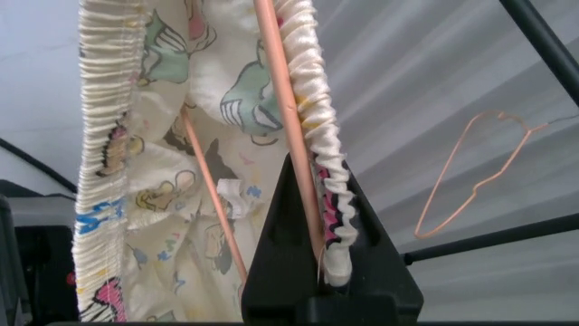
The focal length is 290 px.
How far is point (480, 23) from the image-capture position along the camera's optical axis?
0.861 meters

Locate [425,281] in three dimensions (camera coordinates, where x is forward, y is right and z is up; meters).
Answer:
(1.172, 0.556, -0.475)

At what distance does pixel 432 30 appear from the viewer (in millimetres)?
967

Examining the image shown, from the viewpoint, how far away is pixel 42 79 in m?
1.052

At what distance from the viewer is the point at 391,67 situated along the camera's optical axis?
1109 mm

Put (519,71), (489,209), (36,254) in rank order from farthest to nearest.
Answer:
(489,209), (519,71), (36,254)

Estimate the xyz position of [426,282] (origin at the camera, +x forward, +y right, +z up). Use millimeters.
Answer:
(1172, 560, -482)

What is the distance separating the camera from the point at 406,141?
1.127 m

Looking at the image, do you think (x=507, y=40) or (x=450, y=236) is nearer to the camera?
(x=507, y=40)

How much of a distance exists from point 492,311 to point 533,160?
557 millimetres

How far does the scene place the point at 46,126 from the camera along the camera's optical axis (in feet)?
3.264

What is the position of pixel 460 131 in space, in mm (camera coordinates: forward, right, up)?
(975, 576, 103)

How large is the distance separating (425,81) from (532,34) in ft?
1.942

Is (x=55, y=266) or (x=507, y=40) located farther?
(x=507, y=40)

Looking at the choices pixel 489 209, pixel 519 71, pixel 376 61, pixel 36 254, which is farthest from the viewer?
pixel 376 61

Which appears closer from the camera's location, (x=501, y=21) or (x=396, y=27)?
(x=501, y=21)

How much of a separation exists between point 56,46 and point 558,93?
5.437ft

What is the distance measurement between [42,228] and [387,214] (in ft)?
3.779

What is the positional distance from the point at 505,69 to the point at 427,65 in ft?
0.755

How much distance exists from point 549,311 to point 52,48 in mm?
1930

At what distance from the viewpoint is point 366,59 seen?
1.180 m

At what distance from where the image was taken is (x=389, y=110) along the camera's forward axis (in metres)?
1.155

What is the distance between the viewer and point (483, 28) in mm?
858
